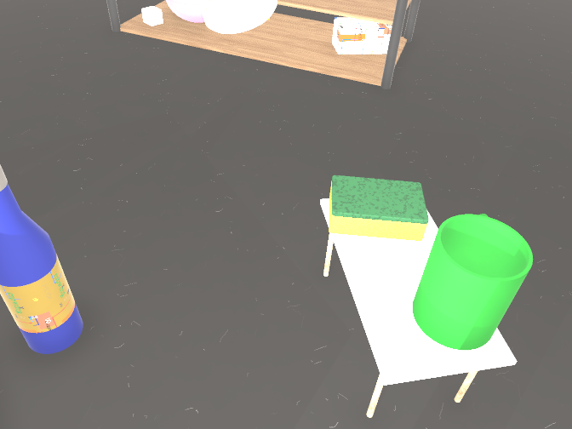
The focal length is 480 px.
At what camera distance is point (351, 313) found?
1.969 ft

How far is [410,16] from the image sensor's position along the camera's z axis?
123.0cm

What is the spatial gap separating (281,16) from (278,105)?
488mm

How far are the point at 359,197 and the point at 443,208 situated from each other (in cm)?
28.0

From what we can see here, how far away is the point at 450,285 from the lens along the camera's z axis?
0.394 metres

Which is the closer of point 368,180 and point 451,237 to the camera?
point 451,237

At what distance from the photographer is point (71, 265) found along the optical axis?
639 millimetres

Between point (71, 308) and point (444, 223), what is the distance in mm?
402

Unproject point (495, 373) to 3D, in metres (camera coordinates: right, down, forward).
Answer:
(0.241, 0.182, 0.546)

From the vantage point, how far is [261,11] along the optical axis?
16.64 inches

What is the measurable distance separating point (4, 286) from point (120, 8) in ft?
3.615

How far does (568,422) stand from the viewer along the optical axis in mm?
505

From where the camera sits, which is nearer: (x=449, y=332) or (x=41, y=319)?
(x=449, y=332)

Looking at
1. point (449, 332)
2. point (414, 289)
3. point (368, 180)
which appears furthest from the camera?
point (368, 180)

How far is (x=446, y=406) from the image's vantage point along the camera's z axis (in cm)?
51.4

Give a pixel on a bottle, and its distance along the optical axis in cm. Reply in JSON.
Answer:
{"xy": [22, 262], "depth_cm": 45.3}

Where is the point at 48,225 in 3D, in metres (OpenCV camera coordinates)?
(-0.337, 0.015, 0.695)

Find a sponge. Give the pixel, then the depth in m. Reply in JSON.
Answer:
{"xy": [377, 208], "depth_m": 0.527}

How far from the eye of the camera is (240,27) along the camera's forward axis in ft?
1.446

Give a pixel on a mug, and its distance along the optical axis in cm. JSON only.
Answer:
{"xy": [462, 294], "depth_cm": 39.0}
